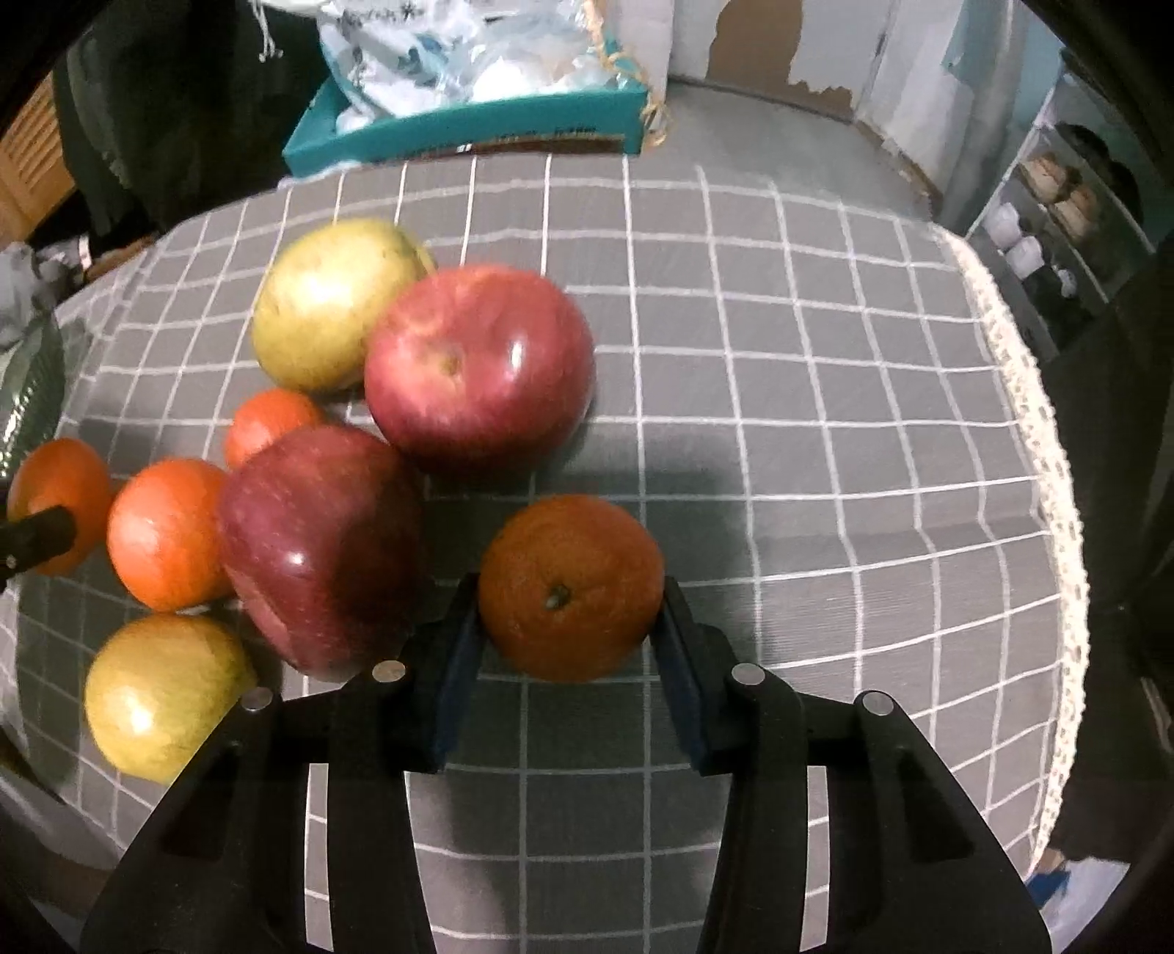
the dark red apple @ [478, 379]/the larger orange @ [572, 577] closer to camera: The larger orange.
the dark red apple @ [478, 379] to the larger orange @ [572, 577] dist: 2.4 inches.
the larger orange @ [572, 577] grip opening: 1.6 inches.
